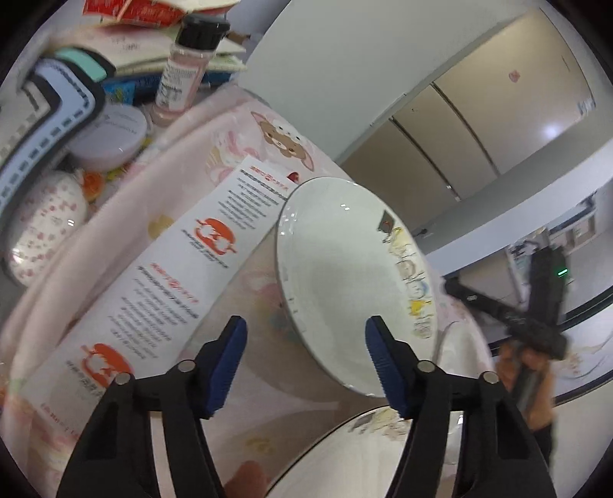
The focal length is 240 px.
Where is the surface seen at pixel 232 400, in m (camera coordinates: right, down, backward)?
(-0.044, 0.085, -0.116)

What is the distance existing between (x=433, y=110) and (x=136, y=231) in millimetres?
1037

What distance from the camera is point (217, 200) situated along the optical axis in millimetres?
166

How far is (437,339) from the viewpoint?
25.2cm

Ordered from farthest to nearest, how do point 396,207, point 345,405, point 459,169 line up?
point 396,207, point 459,169, point 345,405

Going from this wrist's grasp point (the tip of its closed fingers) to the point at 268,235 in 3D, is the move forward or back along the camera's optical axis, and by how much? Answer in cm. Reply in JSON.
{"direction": "forward", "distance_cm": 5.2}

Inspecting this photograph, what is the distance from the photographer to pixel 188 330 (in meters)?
0.120

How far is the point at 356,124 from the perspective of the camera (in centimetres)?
135.0

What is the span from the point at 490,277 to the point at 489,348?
0.878 meters

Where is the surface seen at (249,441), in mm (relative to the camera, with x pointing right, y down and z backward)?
(-35, 112, -109)

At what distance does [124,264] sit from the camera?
4.22 inches

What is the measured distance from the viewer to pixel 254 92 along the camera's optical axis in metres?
1.363

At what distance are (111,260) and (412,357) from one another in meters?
0.153

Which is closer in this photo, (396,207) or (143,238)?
(143,238)

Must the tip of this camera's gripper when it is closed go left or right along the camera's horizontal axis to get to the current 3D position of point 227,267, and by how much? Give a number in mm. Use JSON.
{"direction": "left", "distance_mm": 52}

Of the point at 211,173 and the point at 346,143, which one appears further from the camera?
the point at 346,143

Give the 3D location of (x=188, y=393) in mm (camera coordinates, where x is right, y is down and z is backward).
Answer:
(-39, 44, -61)

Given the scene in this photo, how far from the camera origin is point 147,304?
11.0 centimetres

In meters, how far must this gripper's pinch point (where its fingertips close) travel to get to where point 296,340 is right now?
0.038

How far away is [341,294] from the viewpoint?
0.670 ft

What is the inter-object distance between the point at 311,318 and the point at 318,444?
9.5 centimetres

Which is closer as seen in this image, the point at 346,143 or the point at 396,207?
the point at 396,207

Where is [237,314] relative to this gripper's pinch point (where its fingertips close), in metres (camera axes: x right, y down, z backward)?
(-0.043, 0.001, -0.013)

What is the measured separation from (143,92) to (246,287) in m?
0.205

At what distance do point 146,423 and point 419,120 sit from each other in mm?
1085

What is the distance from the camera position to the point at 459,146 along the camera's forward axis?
76.7 centimetres

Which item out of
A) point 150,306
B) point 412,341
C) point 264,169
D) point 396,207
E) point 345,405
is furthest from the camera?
point 396,207
